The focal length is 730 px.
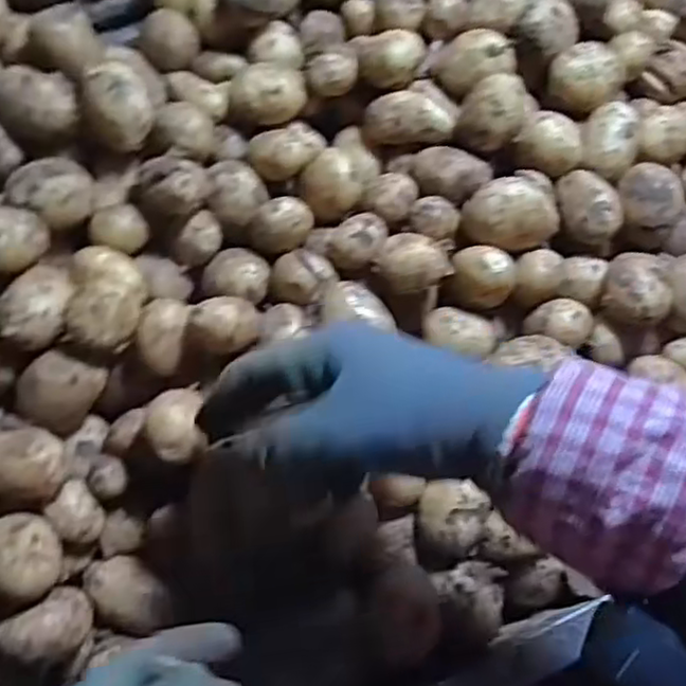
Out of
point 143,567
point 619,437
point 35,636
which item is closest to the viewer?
point 619,437

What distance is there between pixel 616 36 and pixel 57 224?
0.41 meters

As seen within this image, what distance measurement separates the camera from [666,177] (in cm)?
48.0

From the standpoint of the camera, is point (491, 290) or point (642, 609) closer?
point (642, 609)

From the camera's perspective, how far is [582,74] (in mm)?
494

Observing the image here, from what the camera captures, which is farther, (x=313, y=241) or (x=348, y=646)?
(x=313, y=241)

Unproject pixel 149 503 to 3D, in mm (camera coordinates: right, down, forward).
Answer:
(-124, 103, 470)

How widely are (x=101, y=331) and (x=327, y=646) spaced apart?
228mm

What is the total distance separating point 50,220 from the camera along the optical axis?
1.538 feet

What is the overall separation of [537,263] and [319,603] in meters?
0.25

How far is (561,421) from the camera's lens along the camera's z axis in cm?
29.1

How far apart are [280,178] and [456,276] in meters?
0.14

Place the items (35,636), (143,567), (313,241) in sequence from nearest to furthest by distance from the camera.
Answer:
(35,636)
(143,567)
(313,241)

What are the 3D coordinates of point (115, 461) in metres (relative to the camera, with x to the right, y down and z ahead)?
(-0.141, 0.074, 0.456)

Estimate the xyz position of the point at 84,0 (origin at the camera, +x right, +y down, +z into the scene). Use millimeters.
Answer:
(-196, -259, 554)

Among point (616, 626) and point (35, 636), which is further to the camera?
point (35, 636)

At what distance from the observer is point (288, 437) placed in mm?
340

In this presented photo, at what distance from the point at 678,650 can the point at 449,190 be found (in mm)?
309

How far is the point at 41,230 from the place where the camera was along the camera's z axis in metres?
0.45

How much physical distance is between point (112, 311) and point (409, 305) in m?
0.19

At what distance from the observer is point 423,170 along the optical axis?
504 millimetres

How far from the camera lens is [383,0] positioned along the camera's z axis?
0.55 metres

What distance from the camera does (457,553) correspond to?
0.43m
